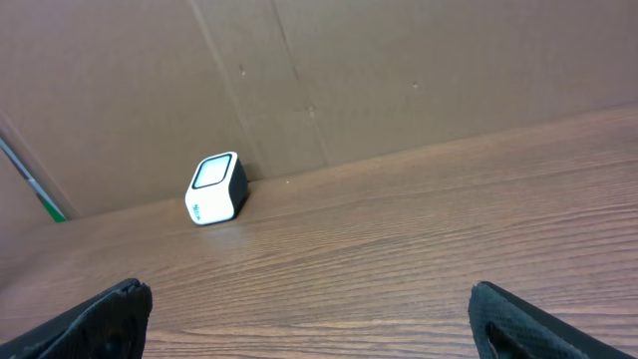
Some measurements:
Q: How much farther from the camera is the brown cardboard wall near column 399, row 70 than pixel column 549, row 201? Roughly is fine.
A: 18 cm
Q: How much farther from the camera is pixel column 354, row 142 than pixel column 293, row 251? Roughly is fine.
A: 19 cm
Q: How much farther from the camera is pixel column 318, row 53 than pixel column 488, row 338? Roughly is fine.
A: 47 cm
